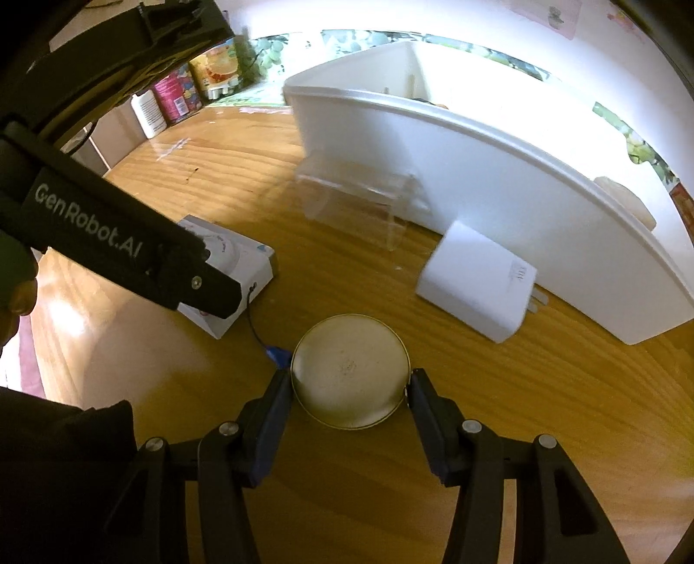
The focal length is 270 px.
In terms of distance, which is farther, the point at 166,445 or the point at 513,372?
the point at 513,372

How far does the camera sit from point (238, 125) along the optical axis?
0.836 feet

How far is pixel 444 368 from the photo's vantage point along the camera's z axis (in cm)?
12.7

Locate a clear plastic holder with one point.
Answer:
[360,204]

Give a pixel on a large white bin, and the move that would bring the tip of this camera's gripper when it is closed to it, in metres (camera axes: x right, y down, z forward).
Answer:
[499, 174], offset (0.066, -0.096, -0.033)

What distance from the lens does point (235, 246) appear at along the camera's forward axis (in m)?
0.135

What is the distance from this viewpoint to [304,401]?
0.107 meters

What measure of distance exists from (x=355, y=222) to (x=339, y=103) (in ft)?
0.227

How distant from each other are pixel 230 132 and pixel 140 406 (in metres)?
0.299

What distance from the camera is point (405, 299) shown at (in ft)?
0.474

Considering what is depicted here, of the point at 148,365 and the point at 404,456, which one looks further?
the point at 148,365

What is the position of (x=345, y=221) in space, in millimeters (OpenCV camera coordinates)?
(-4, -50, 153)

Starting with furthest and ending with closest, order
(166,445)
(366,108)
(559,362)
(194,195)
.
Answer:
(194,195) → (559,362) → (366,108) → (166,445)

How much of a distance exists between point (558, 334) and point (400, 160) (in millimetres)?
140

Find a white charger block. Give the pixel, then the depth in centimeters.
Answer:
(473, 286), 11.8 centimeters

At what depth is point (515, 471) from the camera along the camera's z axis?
6.0 centimetres

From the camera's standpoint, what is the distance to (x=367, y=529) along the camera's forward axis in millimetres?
94

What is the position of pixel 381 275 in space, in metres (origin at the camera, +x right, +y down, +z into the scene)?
(0.017, -0.018, 0.152)

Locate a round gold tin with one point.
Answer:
[351,375]

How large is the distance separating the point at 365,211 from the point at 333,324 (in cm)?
6.3

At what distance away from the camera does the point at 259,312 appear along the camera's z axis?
0.144m
